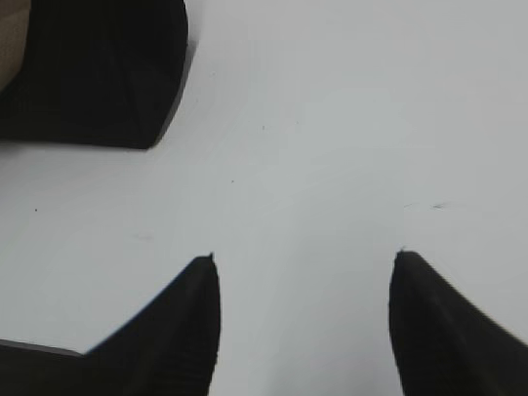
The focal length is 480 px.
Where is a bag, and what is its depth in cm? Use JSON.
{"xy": [97, 65], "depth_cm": 34.9}
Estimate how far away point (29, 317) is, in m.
0.324
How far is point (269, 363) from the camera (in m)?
0.315
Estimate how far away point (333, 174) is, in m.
0.399
